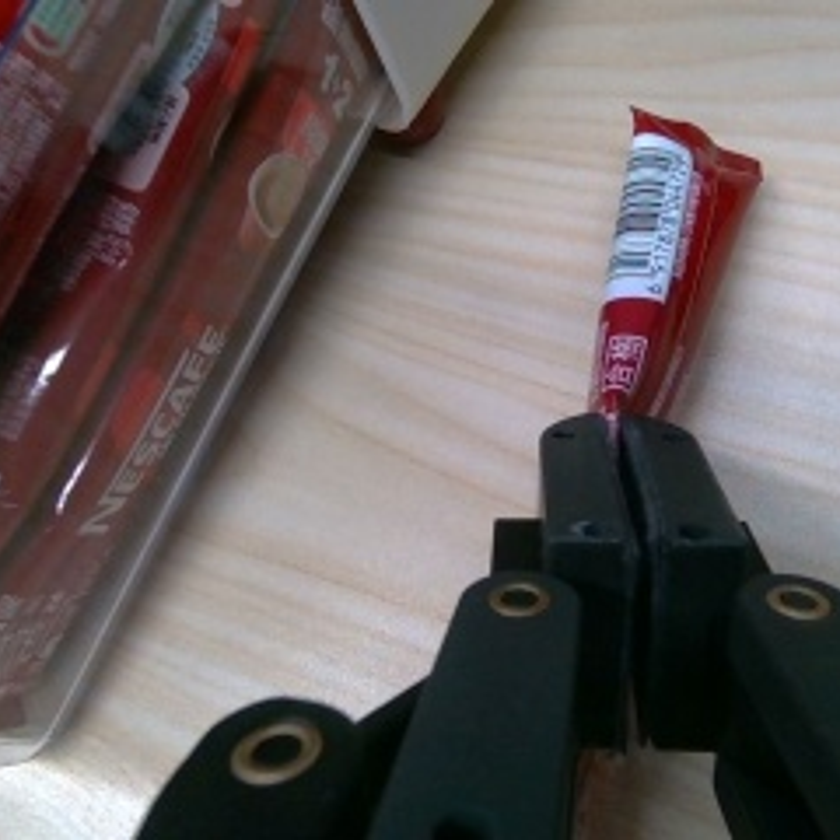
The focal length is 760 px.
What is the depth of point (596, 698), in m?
0.076
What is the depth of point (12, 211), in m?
0.093
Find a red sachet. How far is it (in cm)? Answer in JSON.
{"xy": [663, 264], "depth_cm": 10.9}
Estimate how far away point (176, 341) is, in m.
0.121
